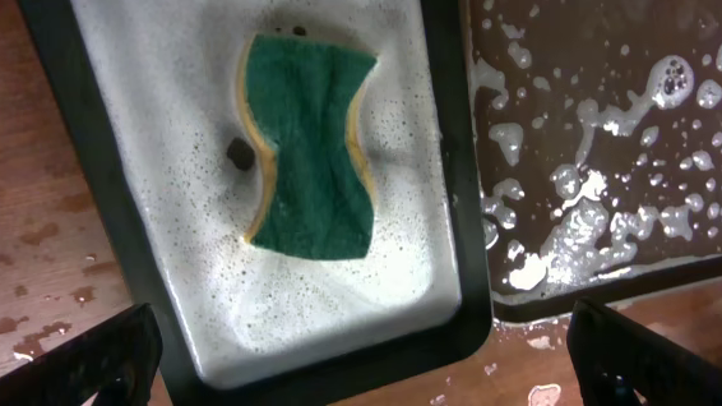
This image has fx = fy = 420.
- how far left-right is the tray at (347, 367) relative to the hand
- left: 0.5 in
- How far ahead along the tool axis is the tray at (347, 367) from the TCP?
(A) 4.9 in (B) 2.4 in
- A
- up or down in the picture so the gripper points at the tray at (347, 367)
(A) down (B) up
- A
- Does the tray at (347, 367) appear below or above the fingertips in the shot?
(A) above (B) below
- B
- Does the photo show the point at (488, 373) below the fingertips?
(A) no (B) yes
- B
